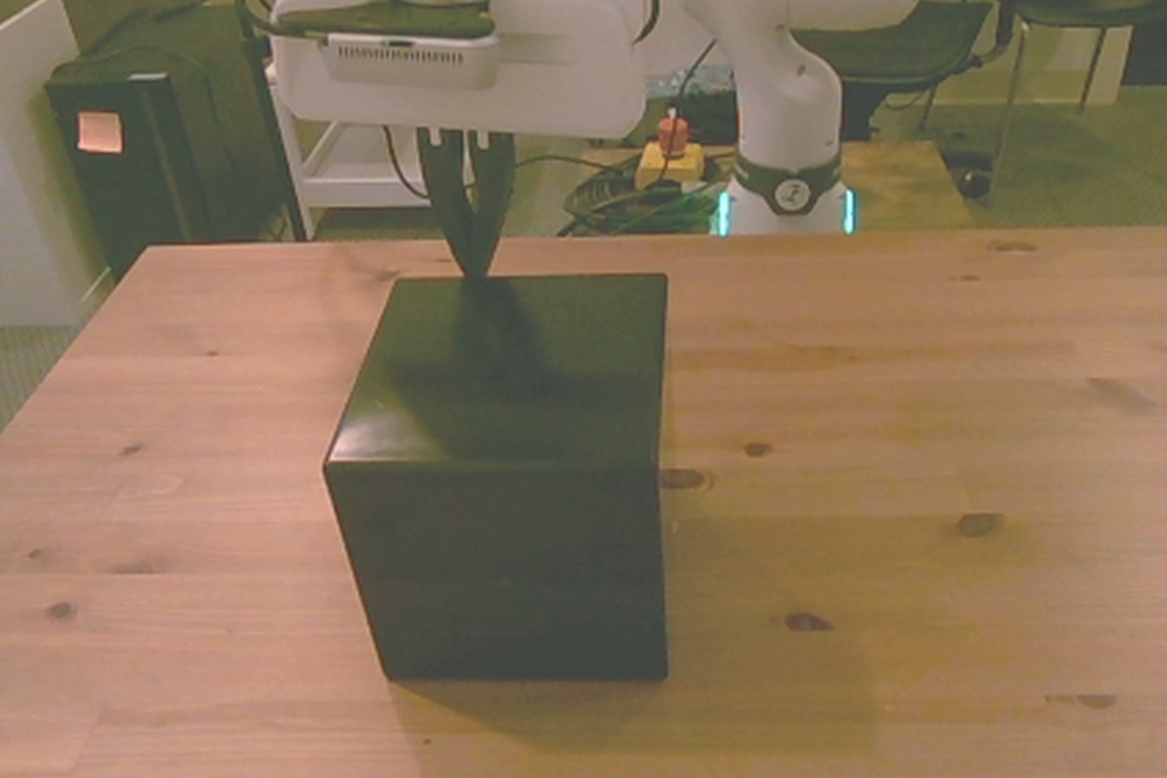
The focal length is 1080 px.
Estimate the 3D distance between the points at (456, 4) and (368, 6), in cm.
4.9
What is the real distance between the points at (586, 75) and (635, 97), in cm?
2.8
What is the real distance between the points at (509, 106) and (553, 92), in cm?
2.6
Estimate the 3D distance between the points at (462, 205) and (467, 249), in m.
0.029
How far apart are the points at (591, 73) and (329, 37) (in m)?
0.143
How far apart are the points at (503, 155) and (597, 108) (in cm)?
7.2
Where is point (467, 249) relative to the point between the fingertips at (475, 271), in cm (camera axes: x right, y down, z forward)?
-0.3, -1.2, -1.3
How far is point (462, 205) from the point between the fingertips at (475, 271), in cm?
4.6
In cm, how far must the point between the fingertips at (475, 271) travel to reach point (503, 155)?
7.8
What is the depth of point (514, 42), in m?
0.545
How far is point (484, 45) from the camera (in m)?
0.549
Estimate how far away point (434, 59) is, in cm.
55.6
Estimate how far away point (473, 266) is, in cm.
62.2
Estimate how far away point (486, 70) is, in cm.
55.3
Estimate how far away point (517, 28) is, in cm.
54.1
